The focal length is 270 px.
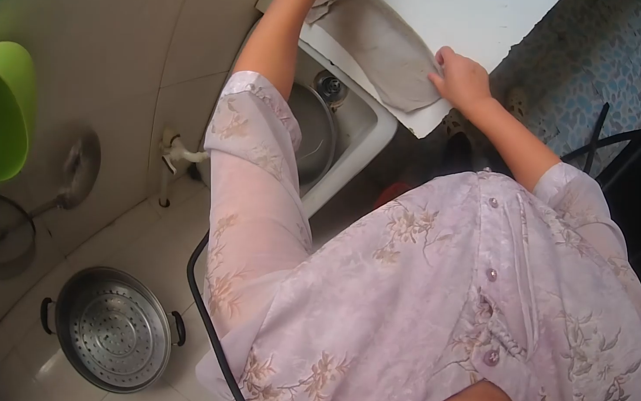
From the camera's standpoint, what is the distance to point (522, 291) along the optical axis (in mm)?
146

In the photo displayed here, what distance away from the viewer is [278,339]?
0.512 ft

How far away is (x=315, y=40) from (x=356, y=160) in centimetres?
26.7

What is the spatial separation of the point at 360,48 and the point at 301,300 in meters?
0.425

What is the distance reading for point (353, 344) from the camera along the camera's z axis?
15.0 centimetres

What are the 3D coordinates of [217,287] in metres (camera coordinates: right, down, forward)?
(-0.075, 0.063, 0.177)

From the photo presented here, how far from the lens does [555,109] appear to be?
2.528ft

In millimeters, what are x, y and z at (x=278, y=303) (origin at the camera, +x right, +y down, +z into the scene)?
(-26, 64, 158)

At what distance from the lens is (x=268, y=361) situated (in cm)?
14.7

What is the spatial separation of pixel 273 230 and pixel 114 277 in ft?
1.886

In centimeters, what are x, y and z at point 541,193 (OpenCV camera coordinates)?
(26.0, -0.5, 23.9)

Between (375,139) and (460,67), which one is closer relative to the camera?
(460,67)

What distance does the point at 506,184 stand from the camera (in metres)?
0.231

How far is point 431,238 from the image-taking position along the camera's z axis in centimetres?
22.4

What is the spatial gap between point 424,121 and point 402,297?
35.0cm

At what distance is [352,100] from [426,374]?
2.185ft

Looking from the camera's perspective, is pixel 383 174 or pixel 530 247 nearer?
pixel 530 247

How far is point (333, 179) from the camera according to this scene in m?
0.619

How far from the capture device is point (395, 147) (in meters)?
1.276

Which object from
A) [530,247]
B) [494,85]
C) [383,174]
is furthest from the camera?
[383,174]

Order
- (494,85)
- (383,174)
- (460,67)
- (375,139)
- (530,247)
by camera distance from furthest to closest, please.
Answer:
(383,174) > (494,85) > (375,139) > (460,67) > (530,247)

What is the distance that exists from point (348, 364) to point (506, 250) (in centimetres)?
16.1
